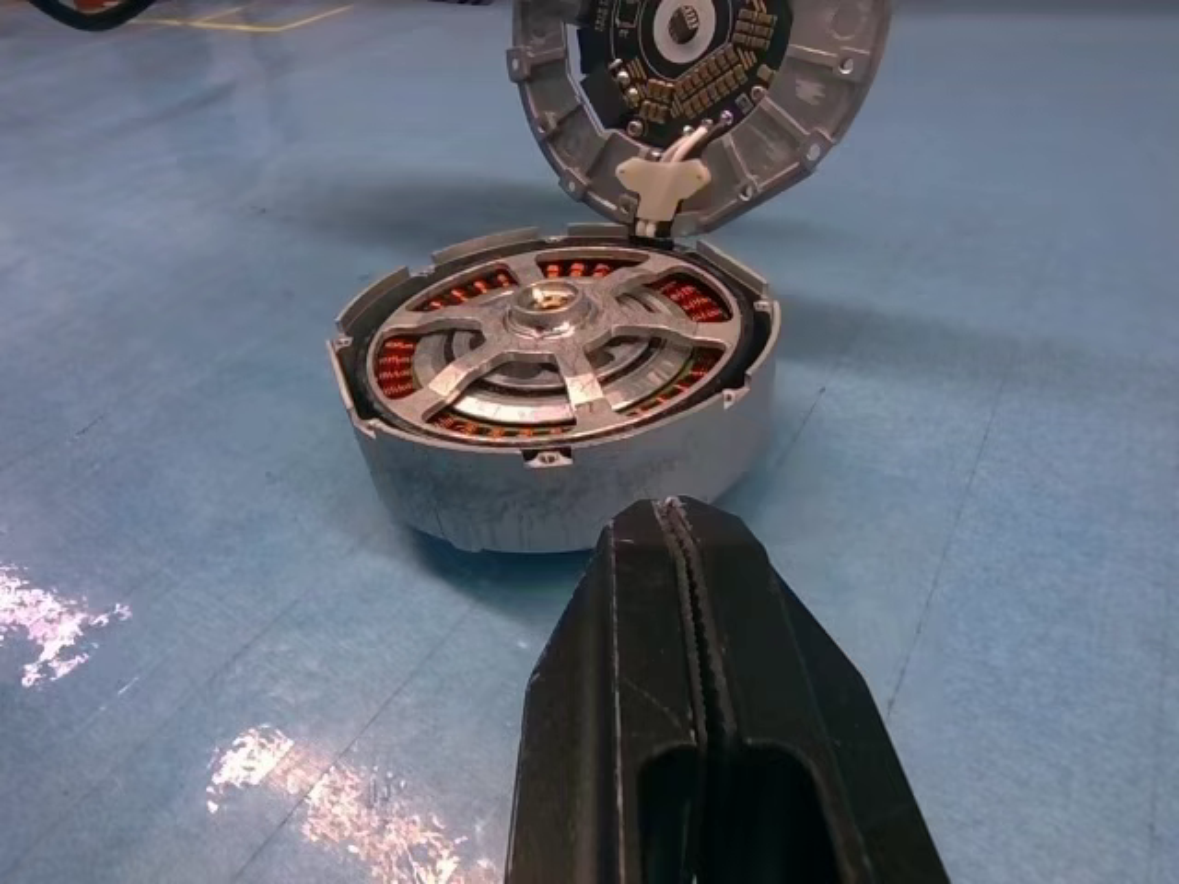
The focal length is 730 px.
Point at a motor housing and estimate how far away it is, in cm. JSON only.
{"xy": [551, 490], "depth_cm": 13.5}
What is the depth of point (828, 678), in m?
0.07
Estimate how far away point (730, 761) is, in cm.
6.0
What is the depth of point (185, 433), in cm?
20.3
